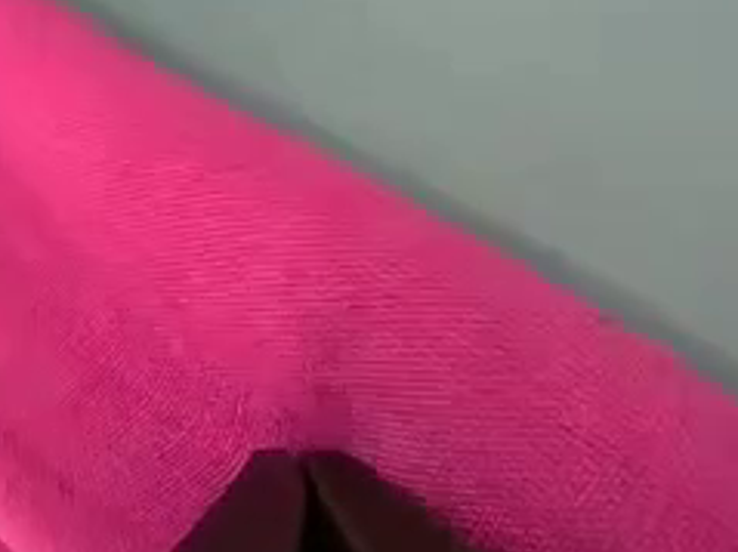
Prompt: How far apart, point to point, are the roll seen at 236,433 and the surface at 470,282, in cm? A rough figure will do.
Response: Approximately 3cm.

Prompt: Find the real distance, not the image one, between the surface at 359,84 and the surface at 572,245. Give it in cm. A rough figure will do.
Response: Straight line: 3cm.

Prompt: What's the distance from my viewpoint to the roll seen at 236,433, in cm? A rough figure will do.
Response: Roughly 11cm from the viewpoint.

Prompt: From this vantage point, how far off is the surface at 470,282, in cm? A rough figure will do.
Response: Approximately 10cm.

